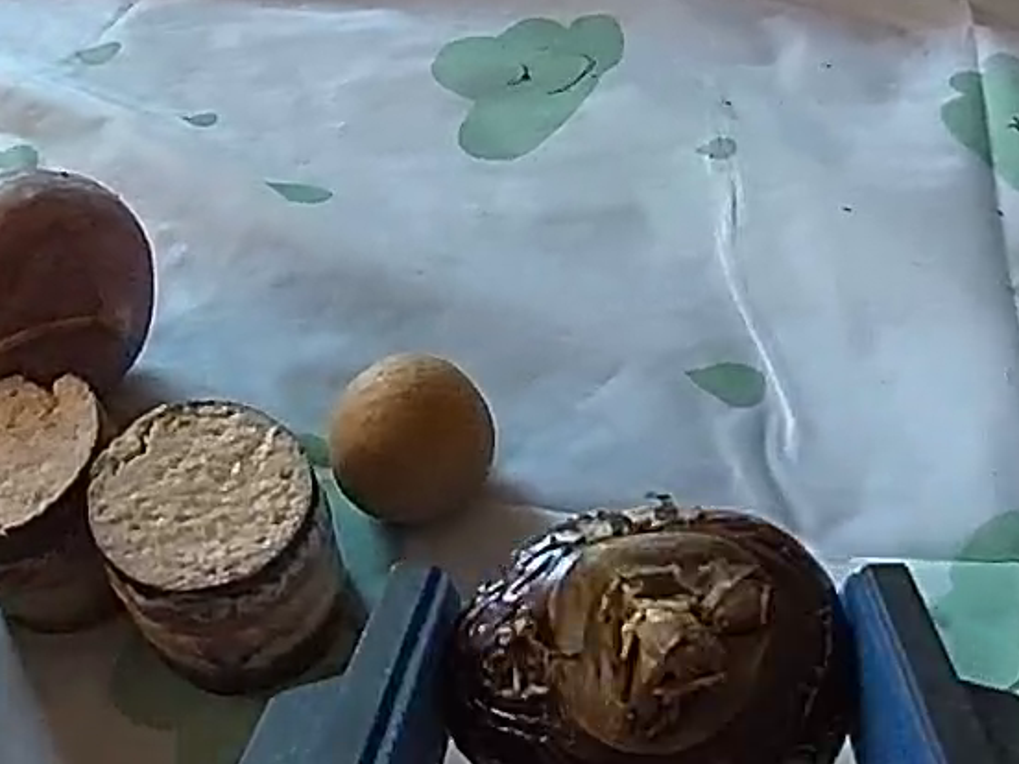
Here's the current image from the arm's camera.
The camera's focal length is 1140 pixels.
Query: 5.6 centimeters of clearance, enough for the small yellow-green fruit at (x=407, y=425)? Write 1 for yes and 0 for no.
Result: 1
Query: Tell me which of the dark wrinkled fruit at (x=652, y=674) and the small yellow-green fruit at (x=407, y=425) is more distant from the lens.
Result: The small yellow-green fruit.
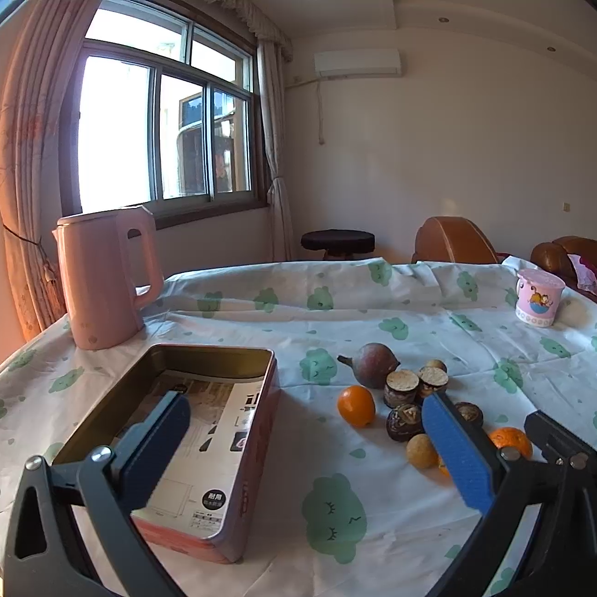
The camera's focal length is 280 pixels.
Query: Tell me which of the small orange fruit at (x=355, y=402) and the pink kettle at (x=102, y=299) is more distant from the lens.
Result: The pink kettle.
